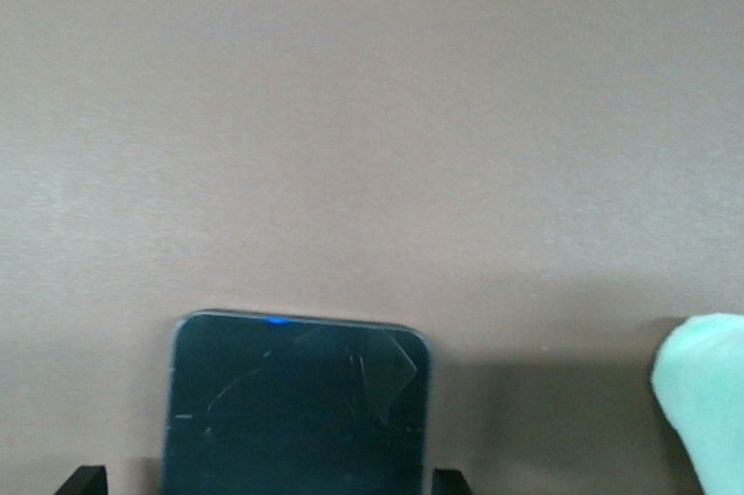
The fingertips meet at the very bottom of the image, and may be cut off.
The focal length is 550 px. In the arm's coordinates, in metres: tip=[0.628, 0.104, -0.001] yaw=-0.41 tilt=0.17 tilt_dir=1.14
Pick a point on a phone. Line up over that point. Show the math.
Phone: at (290, 458)
Going straight down, the gripper lands at: (274, 482)
Offset right in the picture: about 0.005 m
Offset up in the picture: about 0.008 m
Picture right, in the arm's axes = (cos(yaw), sin(yaw)) = (cos(-0.41), sin(-0.41)) = (0.917, -0.399)
Picture up, in the arm's axes = (-sin(yaw), cos(yaw)) = (0.399, 0.917)
Move = offset right * picture right + offset up * picture up = 0.005 * (0.917, -0.399) + 0.008 * (0.399, 0.917) = (0.008, 0.005) m
Goal = tip + move = (0.628, 0.104) + (0.008, 0.005) = (0.636, 0.109) m
Length of the move = sqrt(0.008^2 + 0.005^2) = 0.009 m
Lined up to begin with (within 0.02 m)? 0.009 < 0.02, so yes
